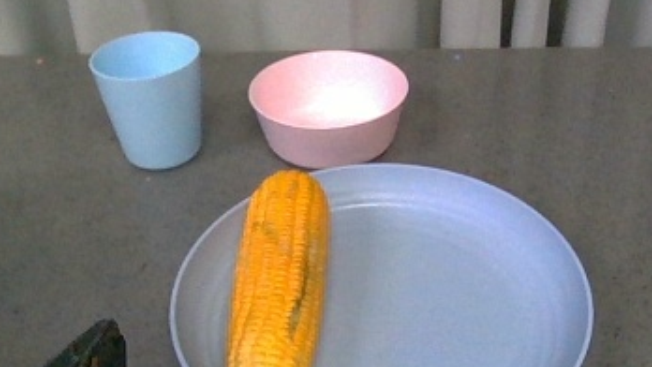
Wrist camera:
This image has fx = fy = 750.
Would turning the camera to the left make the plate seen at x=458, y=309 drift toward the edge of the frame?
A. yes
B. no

A

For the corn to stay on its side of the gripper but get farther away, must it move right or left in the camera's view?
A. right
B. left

B

